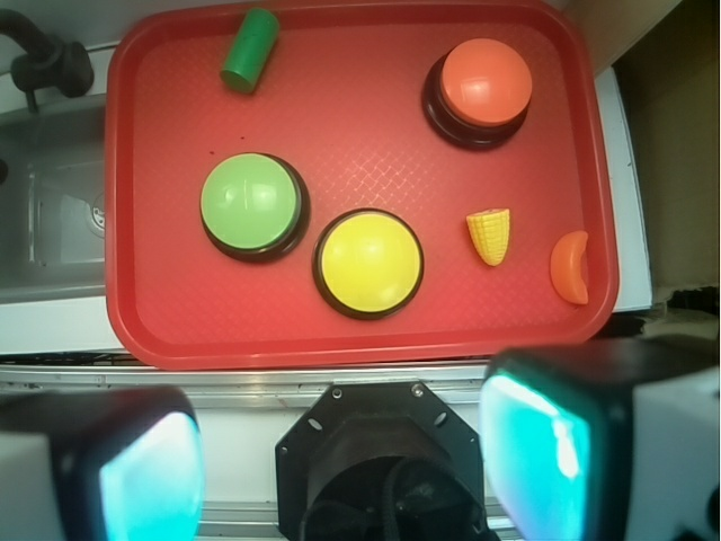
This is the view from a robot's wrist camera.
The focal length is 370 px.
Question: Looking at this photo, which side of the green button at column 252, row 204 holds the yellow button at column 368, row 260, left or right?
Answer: right

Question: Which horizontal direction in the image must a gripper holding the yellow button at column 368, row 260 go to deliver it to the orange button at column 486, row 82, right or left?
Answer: right

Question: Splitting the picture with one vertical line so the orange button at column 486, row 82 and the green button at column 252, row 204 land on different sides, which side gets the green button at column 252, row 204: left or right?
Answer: left

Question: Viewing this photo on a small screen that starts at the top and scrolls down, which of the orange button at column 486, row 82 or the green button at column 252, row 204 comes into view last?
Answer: the green button

